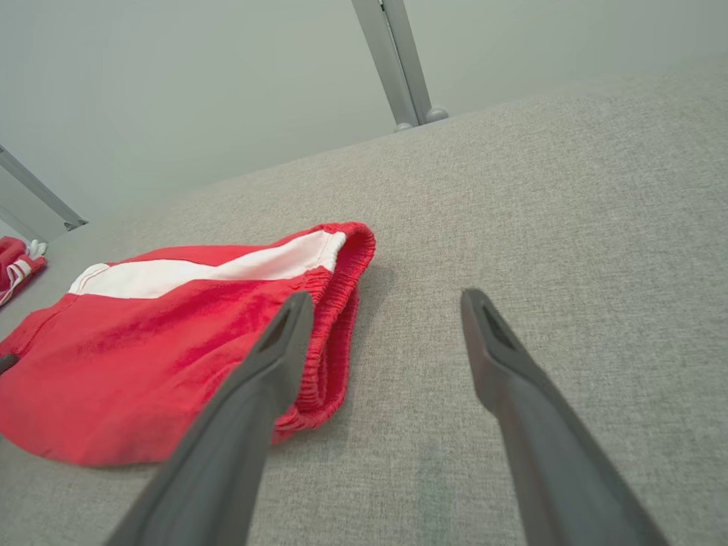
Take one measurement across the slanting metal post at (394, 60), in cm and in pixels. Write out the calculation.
Real span ~ 6.7 cm
Endpoints: (376, 67), (417, 52)
Span in pixels = sqrt((417 - 376)**2 + (67 - 52)**2) = 44 px
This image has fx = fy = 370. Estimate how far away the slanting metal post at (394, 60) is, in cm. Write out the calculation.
Distance from the camera = focal length * real span / span in pixels = 370 * 6.7 / 44 = 56.3 cm
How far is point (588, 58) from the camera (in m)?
0.535
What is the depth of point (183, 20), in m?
0.582
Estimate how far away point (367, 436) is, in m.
0.165
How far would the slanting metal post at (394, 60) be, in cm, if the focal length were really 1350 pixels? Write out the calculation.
Distance from the camera = focal length * real span / span in pixels = 1350 * 6.7 / 44 = 205.6 cm
